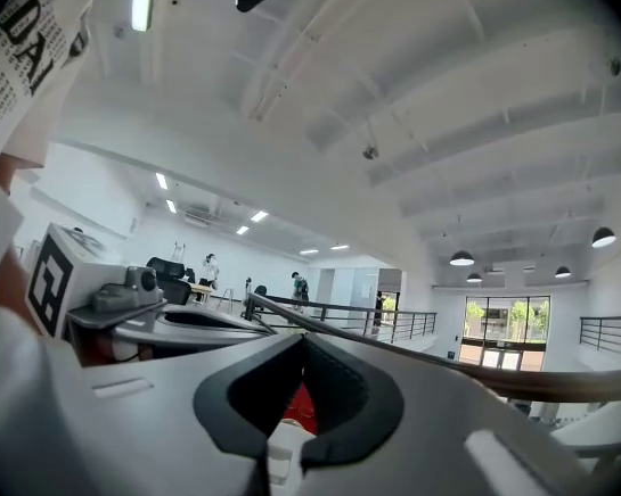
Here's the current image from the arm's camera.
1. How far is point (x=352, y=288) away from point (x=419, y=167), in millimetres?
4319 millimetres
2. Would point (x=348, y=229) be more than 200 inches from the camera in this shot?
Nope
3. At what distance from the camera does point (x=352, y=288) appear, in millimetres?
About 5822 millimetres.
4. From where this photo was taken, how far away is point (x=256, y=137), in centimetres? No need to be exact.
About 211 centimetres from the camera.
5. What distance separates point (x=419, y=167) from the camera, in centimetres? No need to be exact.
Estimated at 259 centimetres.
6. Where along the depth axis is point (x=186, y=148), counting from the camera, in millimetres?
Estimated at 1616 millimetres.
